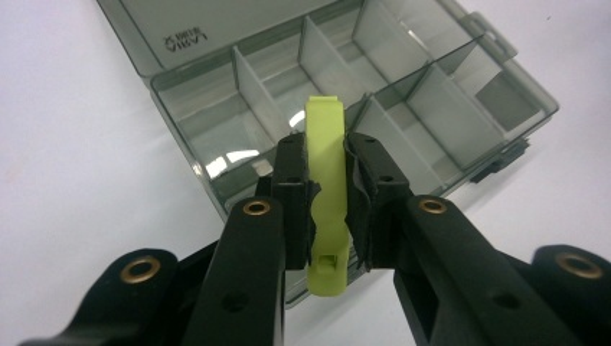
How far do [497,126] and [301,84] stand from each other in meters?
0.139

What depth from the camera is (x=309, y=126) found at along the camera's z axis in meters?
0.096

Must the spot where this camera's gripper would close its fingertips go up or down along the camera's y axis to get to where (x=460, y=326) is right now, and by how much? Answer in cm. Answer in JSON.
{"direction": "down", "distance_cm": 1.9}

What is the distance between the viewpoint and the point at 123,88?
19.9 centimetres

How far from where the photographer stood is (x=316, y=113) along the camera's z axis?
9.5 cm

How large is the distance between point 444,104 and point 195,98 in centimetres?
15.3

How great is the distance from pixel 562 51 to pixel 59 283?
386mm

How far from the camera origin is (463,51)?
197 millimetres

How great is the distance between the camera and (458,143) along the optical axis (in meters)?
0.195

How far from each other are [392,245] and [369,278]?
100mm

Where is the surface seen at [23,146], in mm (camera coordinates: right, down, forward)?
(-161, -15, 178)

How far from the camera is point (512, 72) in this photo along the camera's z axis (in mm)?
194

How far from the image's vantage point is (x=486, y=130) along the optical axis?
0.174m

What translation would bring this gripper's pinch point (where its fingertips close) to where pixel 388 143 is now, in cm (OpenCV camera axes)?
(3.6, -2.3, 6.2)

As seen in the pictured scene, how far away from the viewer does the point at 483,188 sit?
0.665ft

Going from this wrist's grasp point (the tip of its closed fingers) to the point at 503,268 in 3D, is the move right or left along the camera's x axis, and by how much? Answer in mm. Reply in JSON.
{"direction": "right", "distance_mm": 25}

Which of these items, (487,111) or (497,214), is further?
(487,111)

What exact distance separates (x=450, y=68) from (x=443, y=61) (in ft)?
0.099

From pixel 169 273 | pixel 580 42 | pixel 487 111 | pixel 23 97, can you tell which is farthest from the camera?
pixel 580 42

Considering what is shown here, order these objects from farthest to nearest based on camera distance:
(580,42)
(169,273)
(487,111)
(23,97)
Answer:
1. (580,42)
2. (487,111)
3. (23,97)
4. (169,273)

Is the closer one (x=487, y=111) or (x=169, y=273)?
(x=169, y=273)

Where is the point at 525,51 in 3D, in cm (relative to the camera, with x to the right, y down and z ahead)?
(18.0, -9.9, 25.2)

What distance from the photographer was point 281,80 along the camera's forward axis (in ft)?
0.697

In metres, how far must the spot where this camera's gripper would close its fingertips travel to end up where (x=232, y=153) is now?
0.097

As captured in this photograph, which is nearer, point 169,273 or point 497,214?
point 169,273

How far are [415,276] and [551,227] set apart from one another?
0.182 metres

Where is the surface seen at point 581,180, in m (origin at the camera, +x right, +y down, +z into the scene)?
(0.191, 0.006, 0.214)
